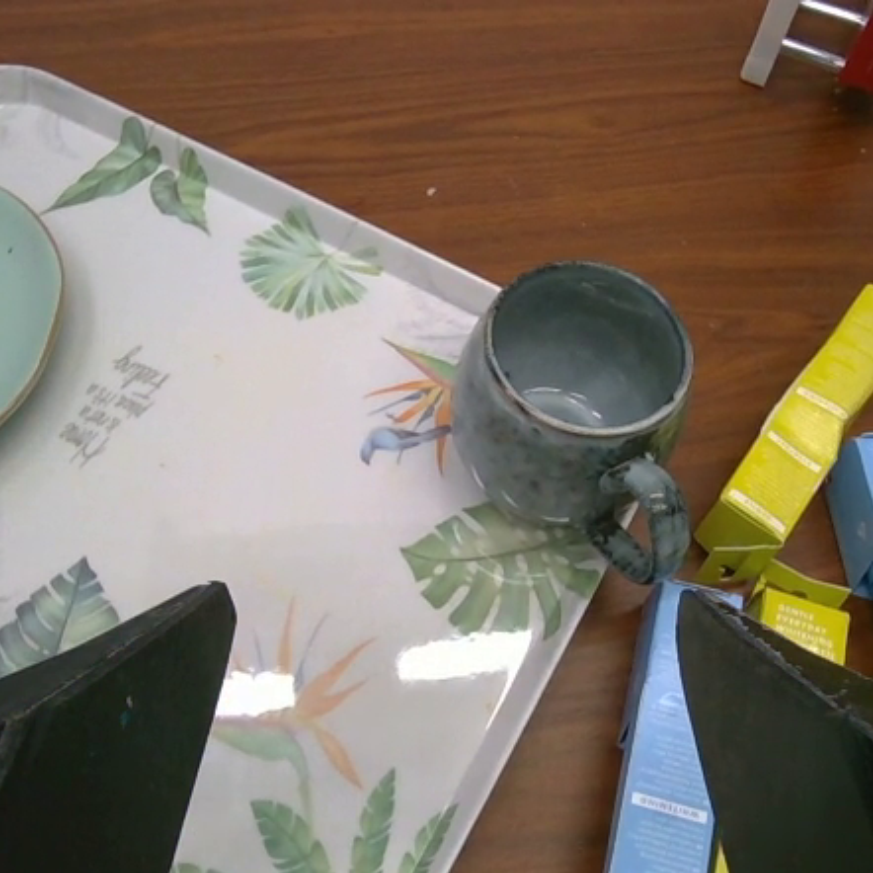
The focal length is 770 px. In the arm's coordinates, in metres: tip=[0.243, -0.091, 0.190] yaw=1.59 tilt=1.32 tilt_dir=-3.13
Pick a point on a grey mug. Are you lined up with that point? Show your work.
Grey mug: at (571, 386)
Where the gripper would land if lowered vertically: (448, 746)
Gap right in the picture ≈ 0.054 m
Gap up in the picture ≈ 0.159 m
Picture right, in the arm's axes = (cos(yaw), sin(yaw)) = (cos(1.59), sin(1.59)) = (-0.019, 1.000)
Picture up, in the arm's axes = (-sin(yaw), cos(yaw)) = (-1.000, -0.019)
Move = gap right · picture right + gap up · picture up = 0.054 · (-0.019, 1.000) + 0.159 · (-1.000, -0.019) = (-0.160, 0.051) m
New position = tip + move = (0.243, -0.091) + (-0.160, 0.051) = (0.083, -0.040) m
Length of the move = √((-0.160)² + 0.051²) = 0.168 m
Lined up (within 0.02 m)? 0.168 ≥ 0.02, so no
